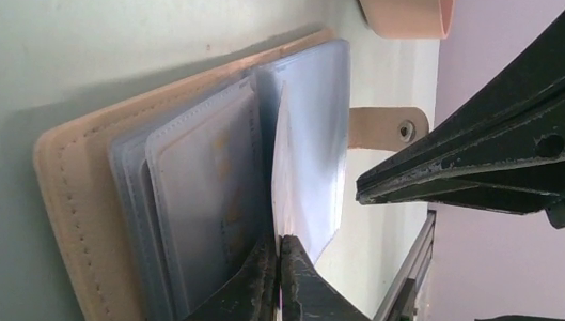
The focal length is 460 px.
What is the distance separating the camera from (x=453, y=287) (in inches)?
27.66

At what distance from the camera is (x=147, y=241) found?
0.095 meters

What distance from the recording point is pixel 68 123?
87 millimetres

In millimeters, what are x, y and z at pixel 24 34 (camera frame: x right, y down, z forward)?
(-45, -22, 80)

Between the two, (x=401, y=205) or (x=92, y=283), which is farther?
(x=401, y=205)

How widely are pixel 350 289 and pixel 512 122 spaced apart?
0.551 feet

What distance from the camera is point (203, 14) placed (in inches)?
5.03

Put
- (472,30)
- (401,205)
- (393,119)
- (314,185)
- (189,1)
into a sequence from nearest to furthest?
(189,1) → (314,185) → (393,119) → (401,205) → (472,30)

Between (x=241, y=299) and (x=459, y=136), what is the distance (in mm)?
117

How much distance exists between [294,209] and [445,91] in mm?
546

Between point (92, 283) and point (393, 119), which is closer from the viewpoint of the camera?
point (92, 283)

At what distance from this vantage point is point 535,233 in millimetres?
639

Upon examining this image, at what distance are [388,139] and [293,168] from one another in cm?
6.9

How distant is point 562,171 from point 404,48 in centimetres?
23.0

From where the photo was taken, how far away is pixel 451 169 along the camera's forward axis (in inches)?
6.83

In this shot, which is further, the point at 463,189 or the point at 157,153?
the point at 463,189

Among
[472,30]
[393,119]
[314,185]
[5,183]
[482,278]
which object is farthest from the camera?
[482,278]

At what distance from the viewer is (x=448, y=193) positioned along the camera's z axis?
7.83 inches

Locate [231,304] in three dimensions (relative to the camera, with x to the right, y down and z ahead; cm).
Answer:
(-1.0, 2.8, 8.7)

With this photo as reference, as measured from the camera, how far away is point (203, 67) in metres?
0.129

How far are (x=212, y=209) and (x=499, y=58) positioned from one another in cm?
60.6

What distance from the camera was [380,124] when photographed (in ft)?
0.719

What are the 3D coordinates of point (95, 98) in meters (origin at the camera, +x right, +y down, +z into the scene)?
(-0.038, -0.012, 0.095)
